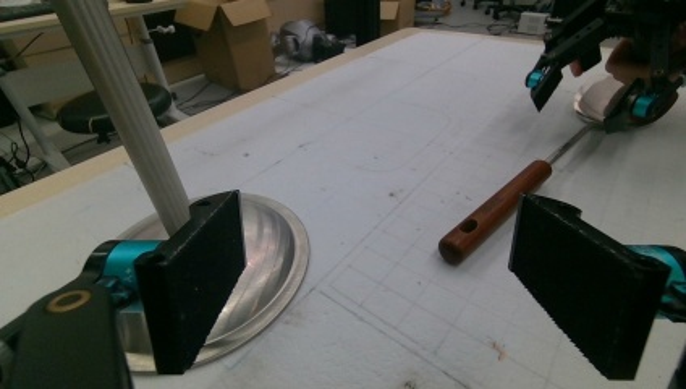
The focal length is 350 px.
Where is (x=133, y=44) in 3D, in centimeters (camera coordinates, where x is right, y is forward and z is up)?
(-101.8, 169.0, 72.7)

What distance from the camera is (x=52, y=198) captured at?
1.020 ft

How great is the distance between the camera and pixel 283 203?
0.284 meters

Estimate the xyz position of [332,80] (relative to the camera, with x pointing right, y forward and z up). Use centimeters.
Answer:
(-1.6, 50.3, 16.4)

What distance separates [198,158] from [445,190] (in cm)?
24.0

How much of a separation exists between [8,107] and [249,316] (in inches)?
93.02

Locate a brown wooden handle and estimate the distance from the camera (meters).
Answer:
(495, 213), 0.236 meters

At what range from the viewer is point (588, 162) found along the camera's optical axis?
30.3cm

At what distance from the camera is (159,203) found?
196 mm

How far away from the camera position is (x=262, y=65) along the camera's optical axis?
2.288 meters

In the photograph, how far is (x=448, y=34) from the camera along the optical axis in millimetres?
669

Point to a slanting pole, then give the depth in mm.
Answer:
(122, 106), 161 mm

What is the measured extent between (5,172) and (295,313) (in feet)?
5.367

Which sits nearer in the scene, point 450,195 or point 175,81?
point 450,195

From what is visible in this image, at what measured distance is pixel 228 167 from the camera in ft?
1.091

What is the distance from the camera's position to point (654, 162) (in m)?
0.297

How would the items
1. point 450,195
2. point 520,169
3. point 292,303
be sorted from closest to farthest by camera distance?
1. point 292,303
2. point 450,195
3. point 520,169

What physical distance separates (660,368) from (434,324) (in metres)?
0.105

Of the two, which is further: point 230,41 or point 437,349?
point 230,41
